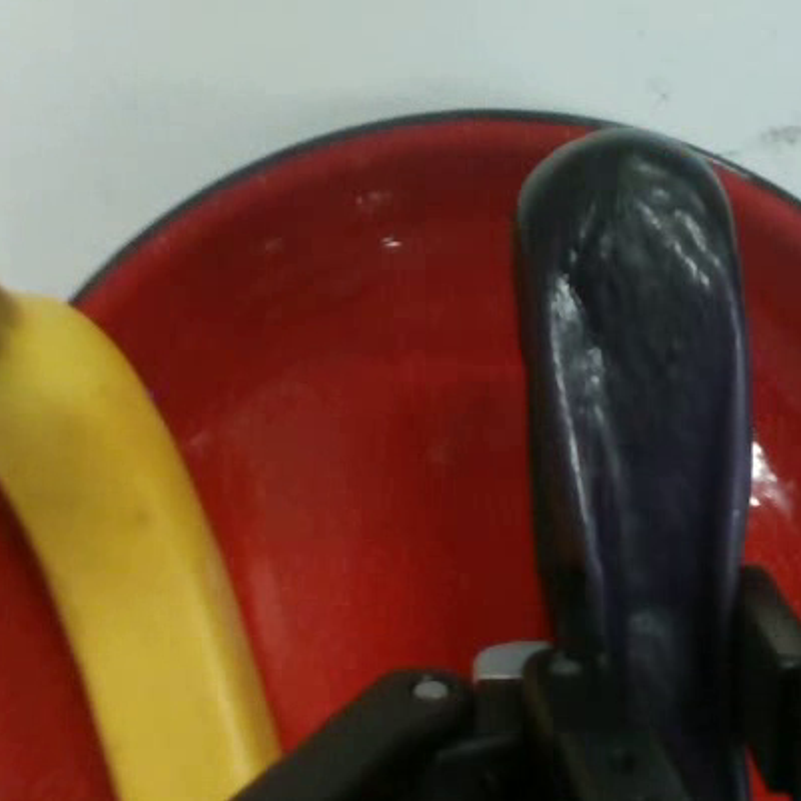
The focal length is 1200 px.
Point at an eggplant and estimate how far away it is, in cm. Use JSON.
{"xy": [634, 434], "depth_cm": 16.9}
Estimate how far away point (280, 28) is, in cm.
32.6
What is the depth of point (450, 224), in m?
0.297
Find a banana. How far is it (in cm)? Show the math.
Position in the image: (118, 554)
Endpoints: (35, 550), (193, 483)
Size in the image = sqrt((193 - 35)**2 + (550 - 483)**2) = 172 px
Real size ~ 3.5 cm
Depth = focal length * real size / size in the image = 1200 * 3.5 / 172 = 24.4 cm
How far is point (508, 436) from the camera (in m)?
0.300
